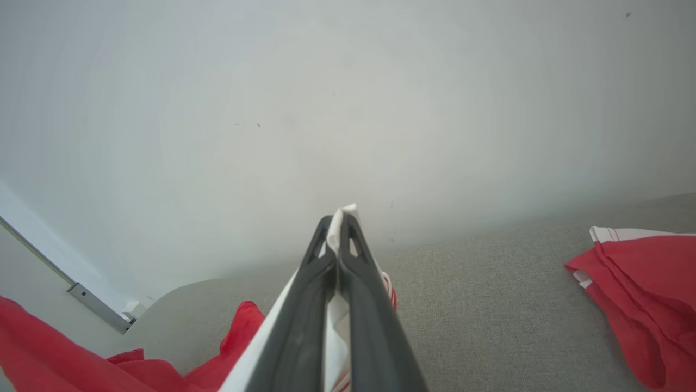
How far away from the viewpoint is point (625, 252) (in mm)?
226

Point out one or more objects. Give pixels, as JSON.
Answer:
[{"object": "white sleeve", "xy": [335, 337]}]
